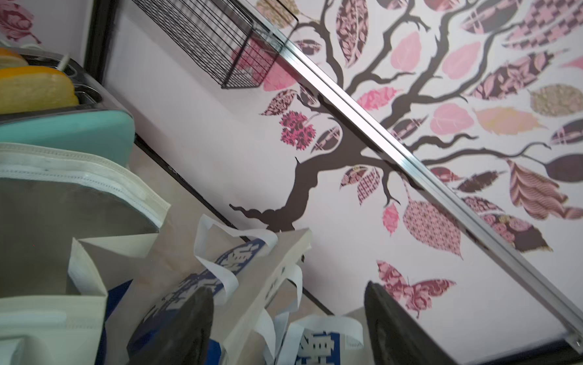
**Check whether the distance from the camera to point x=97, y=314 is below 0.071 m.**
no

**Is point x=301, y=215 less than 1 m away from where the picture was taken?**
yes

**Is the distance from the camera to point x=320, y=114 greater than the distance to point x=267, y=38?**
yes

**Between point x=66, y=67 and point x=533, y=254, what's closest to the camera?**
point x=66, y=67

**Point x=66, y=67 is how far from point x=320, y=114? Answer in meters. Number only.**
0.45

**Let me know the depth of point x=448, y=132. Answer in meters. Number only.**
0.41

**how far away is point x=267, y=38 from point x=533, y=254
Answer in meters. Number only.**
0.66

